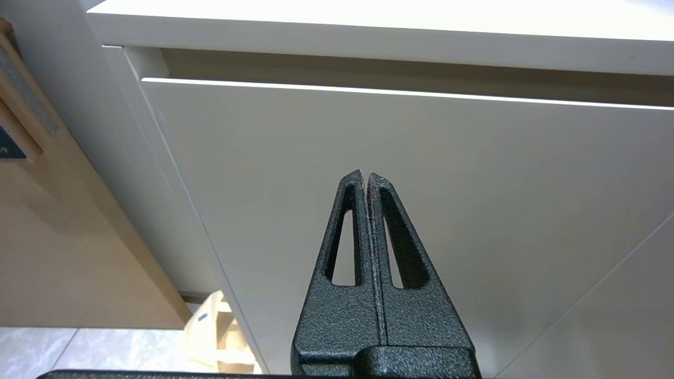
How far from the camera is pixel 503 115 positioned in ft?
0.652

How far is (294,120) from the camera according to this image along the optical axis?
205mm

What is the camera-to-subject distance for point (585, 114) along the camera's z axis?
196mm

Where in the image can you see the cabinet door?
[473, 210]

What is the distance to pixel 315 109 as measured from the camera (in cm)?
20.1

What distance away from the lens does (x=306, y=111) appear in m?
0.202
